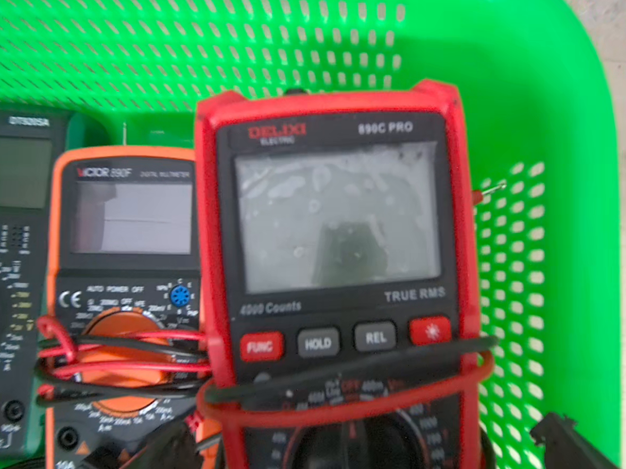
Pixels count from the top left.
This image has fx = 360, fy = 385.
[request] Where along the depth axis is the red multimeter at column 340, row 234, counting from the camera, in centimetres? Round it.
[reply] about 10 cm
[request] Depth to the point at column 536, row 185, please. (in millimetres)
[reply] about 118 mm
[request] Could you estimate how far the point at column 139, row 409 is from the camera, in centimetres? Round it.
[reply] about 18 cm
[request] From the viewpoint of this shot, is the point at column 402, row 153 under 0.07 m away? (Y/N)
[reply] N
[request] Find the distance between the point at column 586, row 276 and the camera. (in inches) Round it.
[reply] about 4 in
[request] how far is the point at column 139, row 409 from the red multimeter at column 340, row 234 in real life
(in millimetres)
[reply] about 137 mm
